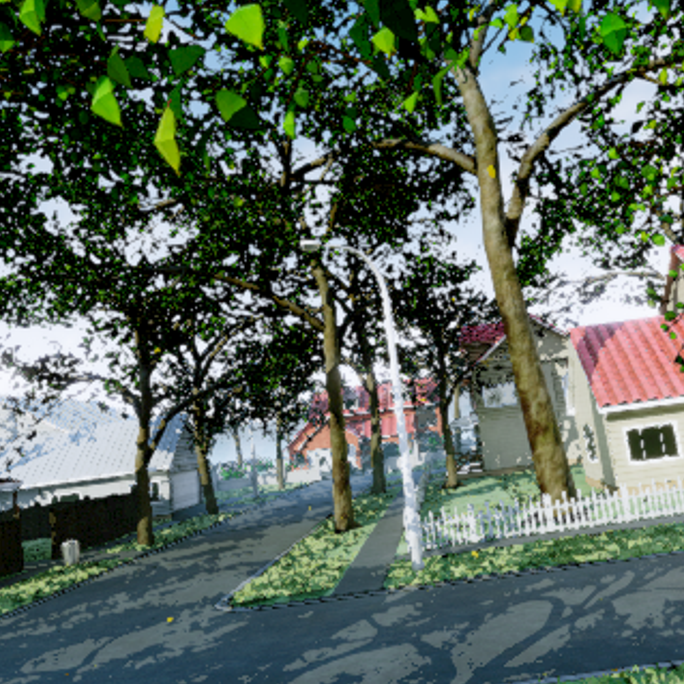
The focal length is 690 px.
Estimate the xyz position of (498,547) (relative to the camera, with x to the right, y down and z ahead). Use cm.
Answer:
(446, 568, 1893)

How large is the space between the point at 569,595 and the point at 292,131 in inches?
499

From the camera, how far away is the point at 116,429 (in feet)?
161

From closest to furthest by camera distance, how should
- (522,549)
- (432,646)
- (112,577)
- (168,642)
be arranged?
(432,646), (168,642), (522,549), (112,577)

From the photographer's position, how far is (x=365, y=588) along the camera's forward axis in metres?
17.2

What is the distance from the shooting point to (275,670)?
12.2 metres

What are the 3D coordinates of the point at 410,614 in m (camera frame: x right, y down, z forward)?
(1.50, 5.48, 14.17)

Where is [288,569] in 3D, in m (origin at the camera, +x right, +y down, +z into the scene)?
(-1.40, 6.72, 21.38)

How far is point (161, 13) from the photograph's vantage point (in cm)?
160

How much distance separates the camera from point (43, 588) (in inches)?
980

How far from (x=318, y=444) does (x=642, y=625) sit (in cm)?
6554

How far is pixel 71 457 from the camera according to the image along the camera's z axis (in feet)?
156

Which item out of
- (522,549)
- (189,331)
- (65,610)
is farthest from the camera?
(189,331)

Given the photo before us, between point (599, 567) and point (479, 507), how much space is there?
11.4 m

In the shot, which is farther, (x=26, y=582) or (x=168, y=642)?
(x=26, y=582)

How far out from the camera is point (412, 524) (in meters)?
17.9

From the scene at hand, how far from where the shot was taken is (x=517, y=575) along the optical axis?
15990 mm

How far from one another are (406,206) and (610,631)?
67.1 feet

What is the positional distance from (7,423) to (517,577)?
4378 cm

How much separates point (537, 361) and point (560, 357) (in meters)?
21.1

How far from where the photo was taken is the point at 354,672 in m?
11.3

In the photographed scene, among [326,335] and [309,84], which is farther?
[326,335]

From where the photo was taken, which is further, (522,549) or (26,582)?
(26,582)
